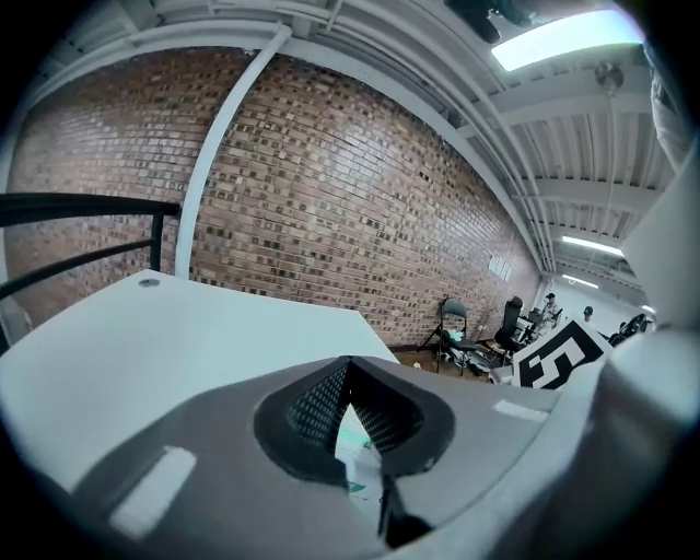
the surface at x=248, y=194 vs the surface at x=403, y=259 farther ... surface at x=403, y=259
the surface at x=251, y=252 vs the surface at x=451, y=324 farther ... surface at x=451, y=324
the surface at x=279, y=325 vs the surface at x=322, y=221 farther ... surface at x=322, y=221
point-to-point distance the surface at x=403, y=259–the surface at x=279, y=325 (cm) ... 128
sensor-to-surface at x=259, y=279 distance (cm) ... 108
